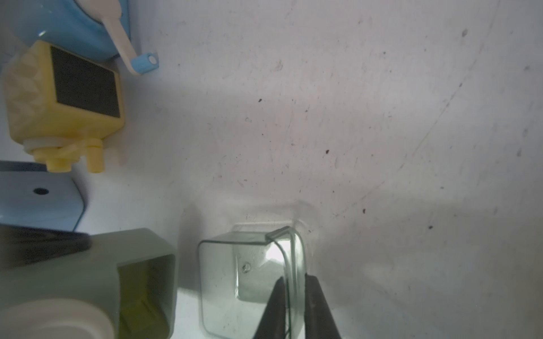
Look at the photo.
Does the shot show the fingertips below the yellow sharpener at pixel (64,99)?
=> Yes.
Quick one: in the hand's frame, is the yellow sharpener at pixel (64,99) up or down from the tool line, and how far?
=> 7.1cm up.
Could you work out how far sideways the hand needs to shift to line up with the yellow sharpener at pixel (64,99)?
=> 16.2cm left.
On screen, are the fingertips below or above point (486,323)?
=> Above.
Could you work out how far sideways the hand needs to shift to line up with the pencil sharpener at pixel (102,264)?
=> 9.5cm left.
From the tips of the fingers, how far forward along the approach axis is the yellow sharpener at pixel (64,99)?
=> 8.3cm.
